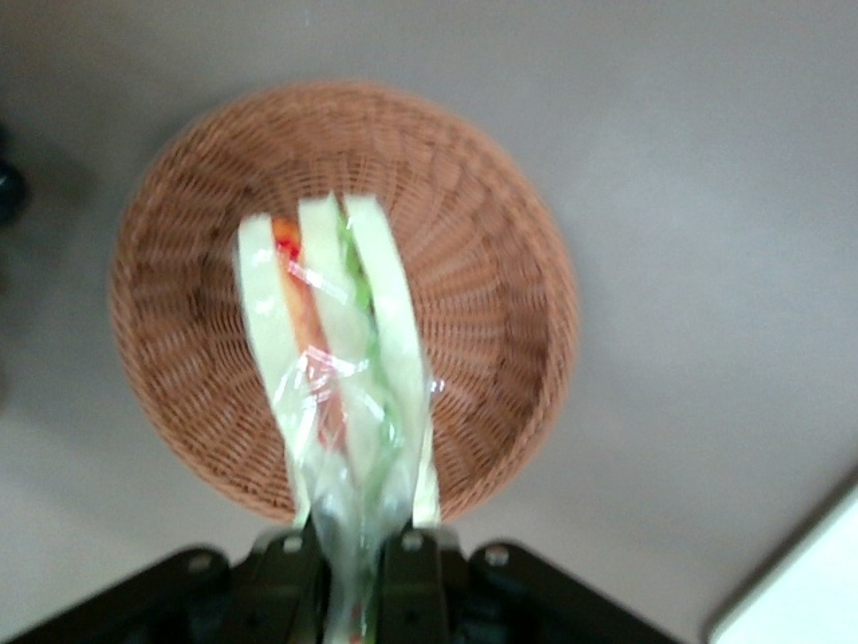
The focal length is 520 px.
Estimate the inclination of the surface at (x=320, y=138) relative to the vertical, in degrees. 29
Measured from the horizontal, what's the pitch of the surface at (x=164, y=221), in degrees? 56
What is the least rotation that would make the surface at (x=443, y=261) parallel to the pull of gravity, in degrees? 83
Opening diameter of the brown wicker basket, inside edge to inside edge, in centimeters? 26.8
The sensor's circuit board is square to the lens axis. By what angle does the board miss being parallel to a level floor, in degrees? 17
